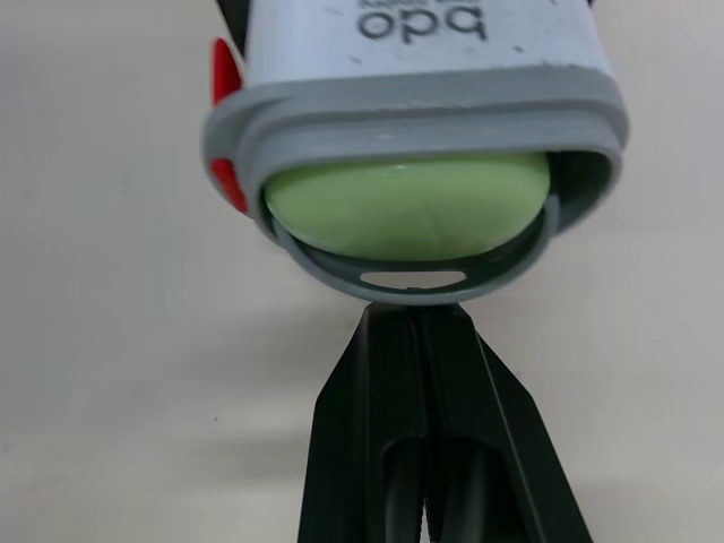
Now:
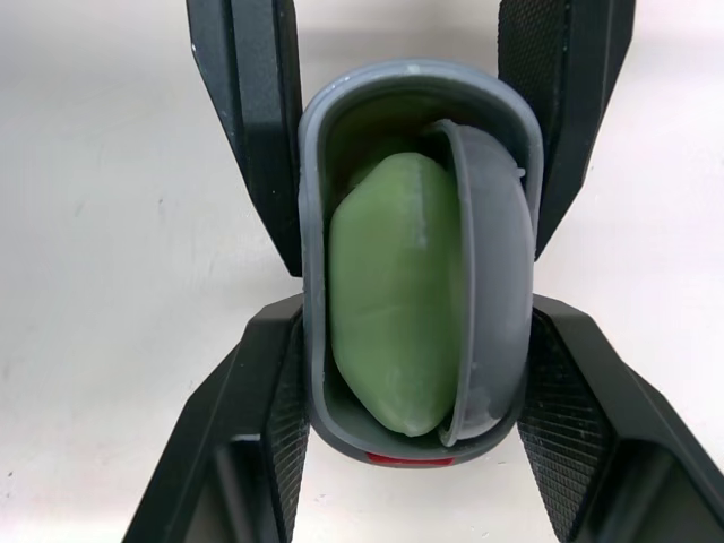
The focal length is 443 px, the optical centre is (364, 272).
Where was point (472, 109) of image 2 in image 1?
moved
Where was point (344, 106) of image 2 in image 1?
moved
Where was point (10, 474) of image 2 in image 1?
out of view
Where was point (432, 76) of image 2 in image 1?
moved
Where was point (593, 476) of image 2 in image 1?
on the gripper
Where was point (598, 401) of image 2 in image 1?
on the gripper
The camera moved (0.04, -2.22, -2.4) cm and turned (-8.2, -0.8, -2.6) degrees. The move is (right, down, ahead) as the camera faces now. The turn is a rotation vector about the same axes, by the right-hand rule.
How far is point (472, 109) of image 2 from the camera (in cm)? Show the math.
In image 1: it moved, so can't triangulate
Depth by eye: about 7.2 cm
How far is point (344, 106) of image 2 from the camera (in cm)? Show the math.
In image 1: it moved, so can't triangulate
Depth by eye: about 7.1 cm
